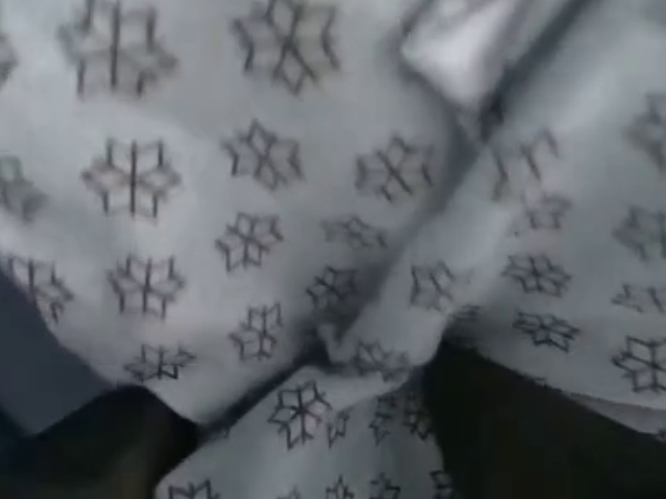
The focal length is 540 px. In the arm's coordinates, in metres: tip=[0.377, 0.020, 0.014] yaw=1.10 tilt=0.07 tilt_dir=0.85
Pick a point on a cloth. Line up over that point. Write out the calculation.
Cloth: pixel (231, 197)
Spot straight below the gripper: (325, 359)
Offset right in the picture ≈ -0.018 m
Offset up in the picture ≈ 0.037 m
Picture right, in the arm's axes = (cos(yaw), sin(yaw)) = (cos(1.10), sin(1.10)) = (0.454, 0.891)
Picture up, in the arm's axes = (-sin(yaw), cos(yaw)) = (-0.891, 0.454)
Move = offset right * picture right + offset up * picture up = -0.018 * (0.454, 0.891) + 0.037 * (-0.891, 0.454) = (-0.041, 0.001) m
New position = tip + move = (0.377, 0.020) + (-0.041, 0.001) = (0.336, 0.021) m
Distance to move = sqrt((-0.041)^2 + 0.001^2) = 0.041 m
Already lined up (within 0.02 m)? 0.041 >= 0.02, so no
